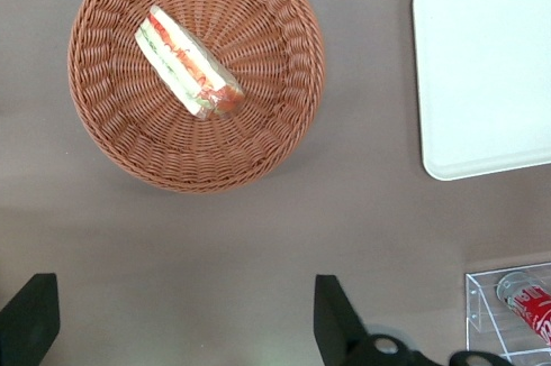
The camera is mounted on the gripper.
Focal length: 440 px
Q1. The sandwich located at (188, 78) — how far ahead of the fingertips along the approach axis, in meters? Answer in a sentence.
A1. Along the tool axis, the sandwich located at (188, 78) sits beyond the tool tip by 0.295 m.

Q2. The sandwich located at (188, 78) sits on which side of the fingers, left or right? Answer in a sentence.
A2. Horizontally, the sandwich located at (188, 78) is offset from the gripper to the left.

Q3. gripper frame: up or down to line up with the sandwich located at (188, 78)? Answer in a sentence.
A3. To aim directly at the sandwich located at (188, 78), the end effector must shift, in its own frame, up.

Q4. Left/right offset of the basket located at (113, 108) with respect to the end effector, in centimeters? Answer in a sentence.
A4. Measured left/right from the fingertips, the basket located at (113, 108) sits 12.2 cm left.

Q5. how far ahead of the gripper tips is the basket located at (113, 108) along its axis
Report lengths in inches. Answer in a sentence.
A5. The approach-axis offset between the TCP and the basket located at (113, 108) is 15.4 in.

